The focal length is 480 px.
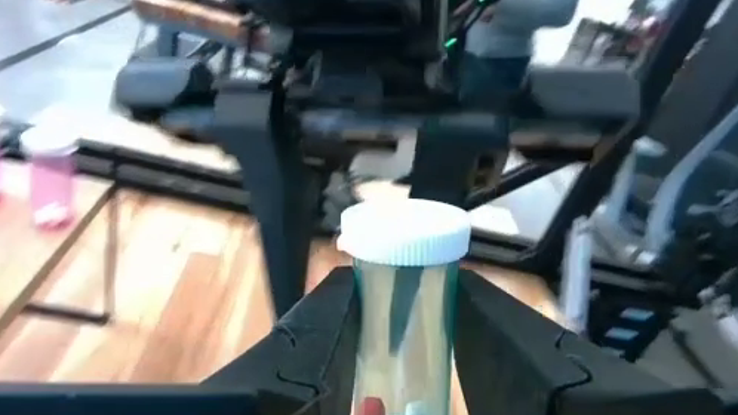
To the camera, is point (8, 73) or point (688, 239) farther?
point (8, 73)

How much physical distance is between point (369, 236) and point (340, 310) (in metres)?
0.02

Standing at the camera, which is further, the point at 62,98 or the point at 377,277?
the point at 62,98

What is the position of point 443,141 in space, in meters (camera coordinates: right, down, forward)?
(0.029, -0.026, 0.187)

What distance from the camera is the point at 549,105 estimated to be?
0.18 meters

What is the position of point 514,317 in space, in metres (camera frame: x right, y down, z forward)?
(0.024, 0.018, 0.080)

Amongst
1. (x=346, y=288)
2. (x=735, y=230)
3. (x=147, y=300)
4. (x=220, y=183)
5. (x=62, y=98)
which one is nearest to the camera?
(x=346, y=288)

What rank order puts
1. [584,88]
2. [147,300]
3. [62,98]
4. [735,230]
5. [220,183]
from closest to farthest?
1. [584,88]
2. [147,300]
3. [220,183]
4. [735,230]
5. [62,98]

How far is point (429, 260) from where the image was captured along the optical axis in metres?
0.10

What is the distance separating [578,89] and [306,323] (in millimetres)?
152

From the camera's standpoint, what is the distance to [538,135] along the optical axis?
0.622ft

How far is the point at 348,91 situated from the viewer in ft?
0.62

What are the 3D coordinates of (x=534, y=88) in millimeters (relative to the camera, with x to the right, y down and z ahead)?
(63, -45, 182)

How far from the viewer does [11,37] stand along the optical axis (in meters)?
2.75

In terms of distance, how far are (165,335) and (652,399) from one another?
454 millimetres

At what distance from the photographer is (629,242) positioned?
79.18 inches

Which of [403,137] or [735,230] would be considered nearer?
[403,137]

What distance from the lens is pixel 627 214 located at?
2.01 metres

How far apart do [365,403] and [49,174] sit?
0.28 meters

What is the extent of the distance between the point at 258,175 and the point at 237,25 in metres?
1.42

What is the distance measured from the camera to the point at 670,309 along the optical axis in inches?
28.27

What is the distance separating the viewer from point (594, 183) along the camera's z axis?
607 mm

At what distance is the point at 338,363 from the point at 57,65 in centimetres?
318.6
